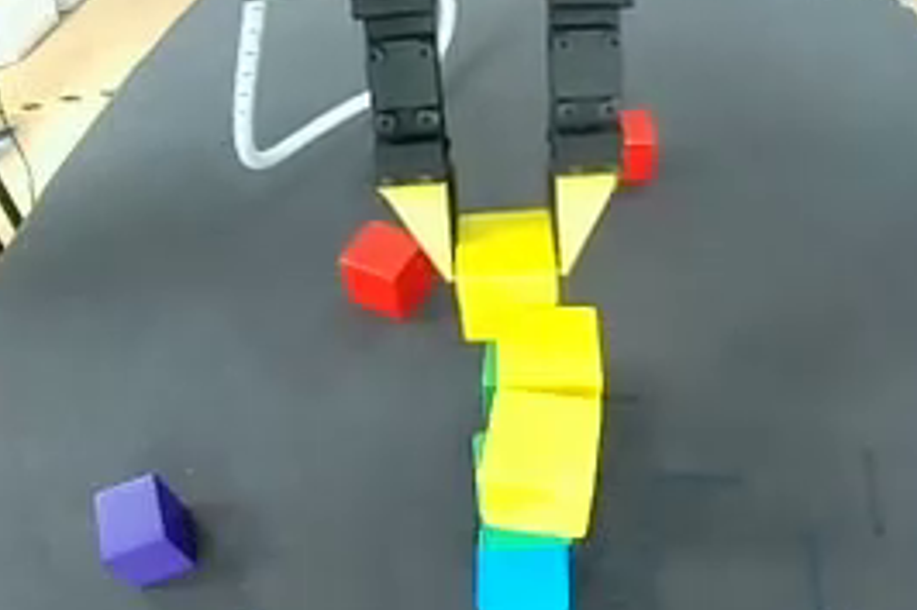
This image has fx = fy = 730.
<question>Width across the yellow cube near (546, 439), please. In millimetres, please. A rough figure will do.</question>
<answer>31mm</answer>
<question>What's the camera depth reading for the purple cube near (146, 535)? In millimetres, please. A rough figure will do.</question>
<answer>233mm.</answer>
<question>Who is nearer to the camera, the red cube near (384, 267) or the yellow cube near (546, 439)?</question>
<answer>The yellow cube sits closer.</answer>
